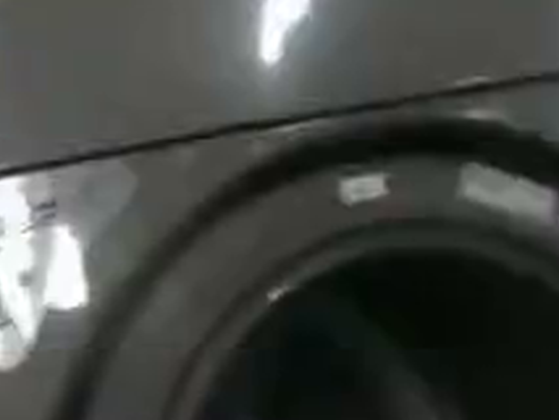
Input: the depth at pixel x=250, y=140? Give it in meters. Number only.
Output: 0.578
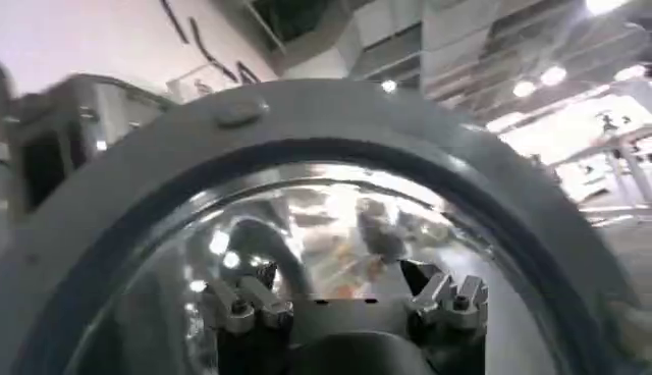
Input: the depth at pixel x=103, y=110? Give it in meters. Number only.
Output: 0.471
